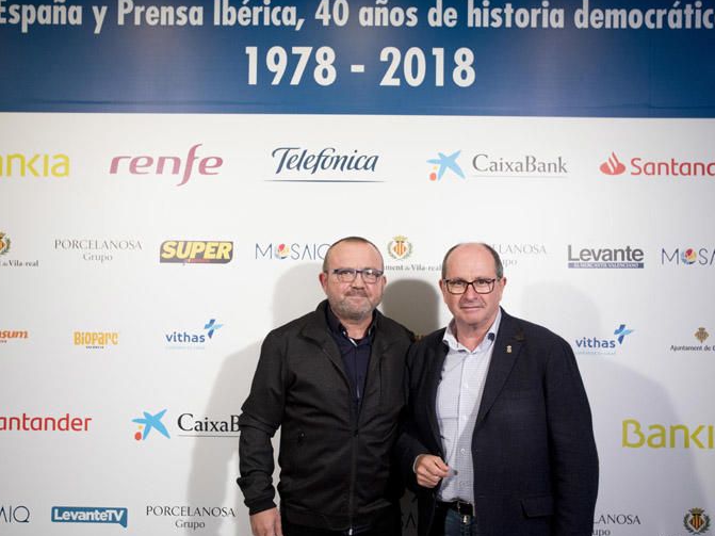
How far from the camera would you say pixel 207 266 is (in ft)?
8.99

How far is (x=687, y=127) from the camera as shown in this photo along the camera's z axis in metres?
2.74

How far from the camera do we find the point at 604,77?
277cm

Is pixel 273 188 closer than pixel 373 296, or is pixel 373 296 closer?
pixel 373 296

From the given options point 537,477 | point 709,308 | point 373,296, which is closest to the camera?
point 537,477

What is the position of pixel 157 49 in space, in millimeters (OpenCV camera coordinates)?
(-951, -1037, 2809)

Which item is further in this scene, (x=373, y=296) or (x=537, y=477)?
(x=373, y=296)

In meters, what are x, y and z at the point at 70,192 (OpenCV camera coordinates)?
(-1.34, -0.35, 2.77)

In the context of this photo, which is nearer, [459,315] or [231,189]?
[459,315]

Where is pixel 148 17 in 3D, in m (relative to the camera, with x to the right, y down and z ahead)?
(-0.99, -1.19, 2.81)

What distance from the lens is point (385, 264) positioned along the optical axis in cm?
271

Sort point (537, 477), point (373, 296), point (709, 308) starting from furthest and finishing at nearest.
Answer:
point (709, 308), point (373, 296), point (537, 477)

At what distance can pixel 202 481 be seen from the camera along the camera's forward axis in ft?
8.94

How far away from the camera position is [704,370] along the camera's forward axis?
8.80 feet

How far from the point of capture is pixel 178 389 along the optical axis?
2.73 meters

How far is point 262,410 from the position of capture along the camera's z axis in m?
2.14

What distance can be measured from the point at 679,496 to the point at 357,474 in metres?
1.61

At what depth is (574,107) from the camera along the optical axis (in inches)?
109

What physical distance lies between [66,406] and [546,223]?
2373 millimetres

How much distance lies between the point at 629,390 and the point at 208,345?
76.5 inches

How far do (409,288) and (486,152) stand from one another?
72cm

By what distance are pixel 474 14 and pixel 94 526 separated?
9.76 feet

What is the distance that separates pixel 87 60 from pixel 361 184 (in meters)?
1.44
